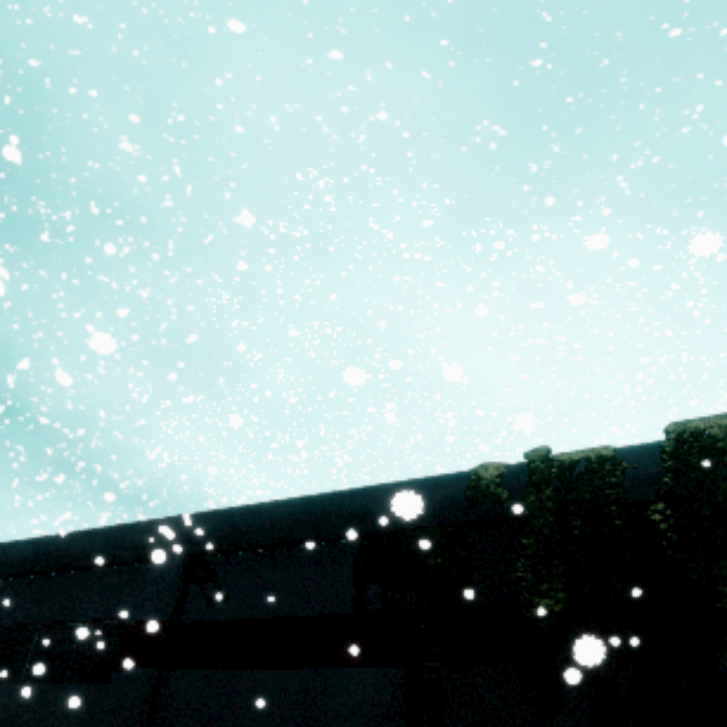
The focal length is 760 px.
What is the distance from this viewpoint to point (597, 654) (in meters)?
3.49

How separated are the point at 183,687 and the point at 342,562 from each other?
4.03 m

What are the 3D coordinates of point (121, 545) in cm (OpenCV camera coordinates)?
(-564, 434, 1681)

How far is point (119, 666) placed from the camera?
49.1 ft

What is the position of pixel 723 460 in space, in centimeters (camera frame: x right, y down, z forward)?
(521, 154, 1133)

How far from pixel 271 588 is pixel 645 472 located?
7138 mm

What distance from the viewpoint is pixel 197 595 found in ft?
49.5

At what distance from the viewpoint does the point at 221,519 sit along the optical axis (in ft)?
51.7

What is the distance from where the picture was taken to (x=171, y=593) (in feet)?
49.8

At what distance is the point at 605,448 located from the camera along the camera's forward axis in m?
12.5

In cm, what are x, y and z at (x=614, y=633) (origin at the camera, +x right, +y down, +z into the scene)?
(361, 401, 1082)

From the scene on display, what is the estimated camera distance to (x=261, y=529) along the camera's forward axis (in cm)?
1504

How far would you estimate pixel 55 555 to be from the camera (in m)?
17.8

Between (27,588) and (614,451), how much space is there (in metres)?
14.3

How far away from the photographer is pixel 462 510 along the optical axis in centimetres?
1307
